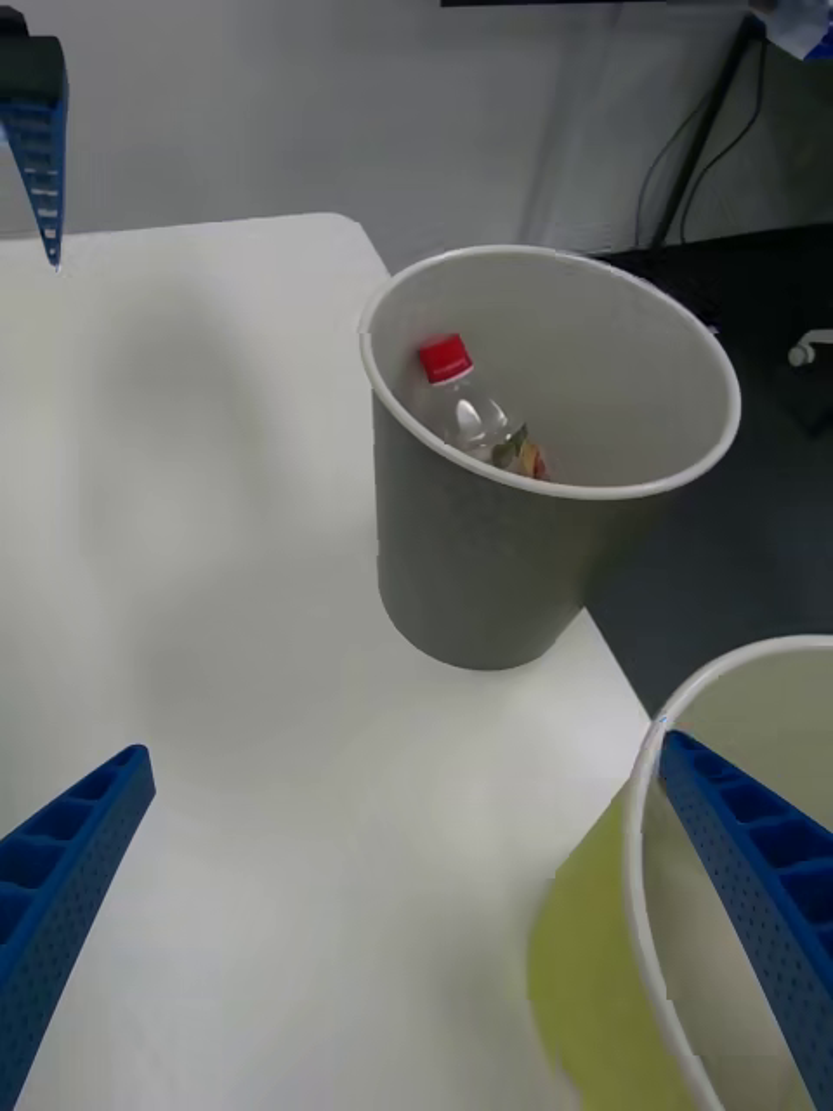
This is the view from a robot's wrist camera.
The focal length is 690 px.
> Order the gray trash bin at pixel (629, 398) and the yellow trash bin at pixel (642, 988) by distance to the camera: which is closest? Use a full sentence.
Of the two, the gray trash bin at pixel (629, 398) and the yellow trash bin at pixel (642, 988), the one nearest the camera is the yellow trash bin.
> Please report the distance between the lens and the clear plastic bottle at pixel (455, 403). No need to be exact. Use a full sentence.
The z-distance from the camera to the clear plastic bottle at pixel (455, 403) is 44cm.
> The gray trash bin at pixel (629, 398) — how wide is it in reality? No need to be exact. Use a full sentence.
The real-world width of the gray trash bin at pixel (629, 398) is close to 19cm.
